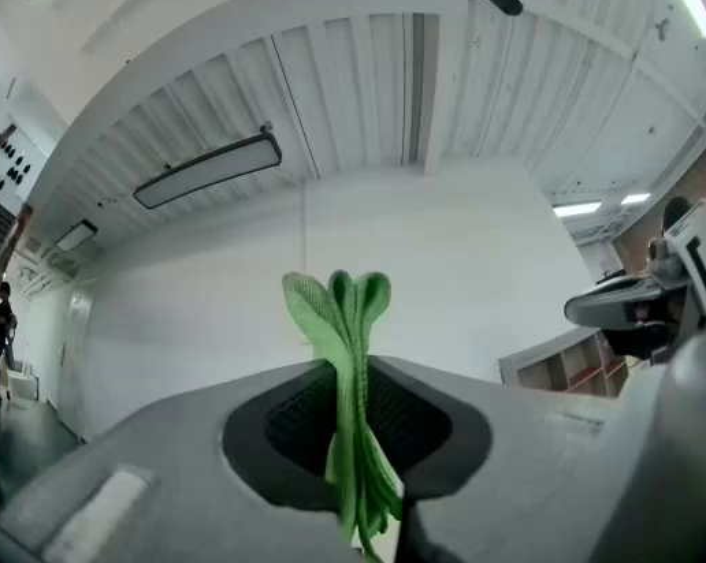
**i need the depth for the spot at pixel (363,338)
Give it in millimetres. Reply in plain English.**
The distance between the lens and the spot at pixel (363,338) is 106 millimetres.

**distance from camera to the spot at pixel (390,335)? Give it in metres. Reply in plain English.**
The distance between the lens and the spot at pixel (390,335) is 1.111 metres.

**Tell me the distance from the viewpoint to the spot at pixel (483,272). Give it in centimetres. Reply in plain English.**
The range from the camera to the spot at pixel (483,272) is 114.9 centimetres.

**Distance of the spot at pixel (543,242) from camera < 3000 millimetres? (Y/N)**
Y

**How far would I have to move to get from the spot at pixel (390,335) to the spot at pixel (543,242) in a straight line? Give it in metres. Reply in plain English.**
The 3D distance between the spot at pixel (390,335) and the spot at pixel (543,242) comes to 1.283 metres.

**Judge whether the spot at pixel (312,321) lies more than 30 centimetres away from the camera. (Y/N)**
N

